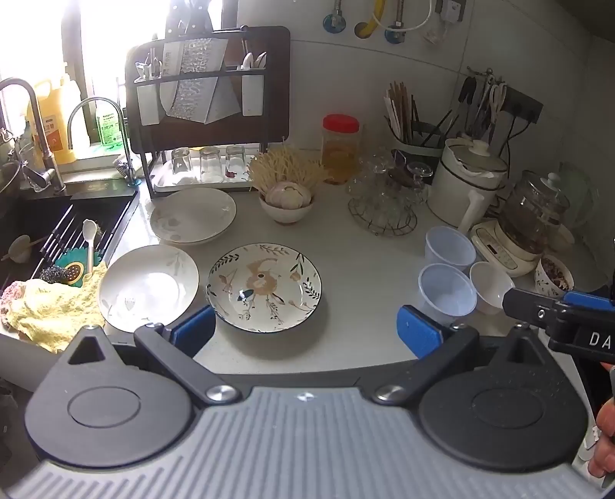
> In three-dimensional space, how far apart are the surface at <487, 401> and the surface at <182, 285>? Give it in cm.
48.8 cm
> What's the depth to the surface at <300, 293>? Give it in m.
0.474 m
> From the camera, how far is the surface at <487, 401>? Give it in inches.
1.9 in
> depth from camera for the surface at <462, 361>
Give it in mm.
76 mm
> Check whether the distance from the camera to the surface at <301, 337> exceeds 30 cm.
Yes
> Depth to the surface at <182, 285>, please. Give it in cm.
46.2 cm
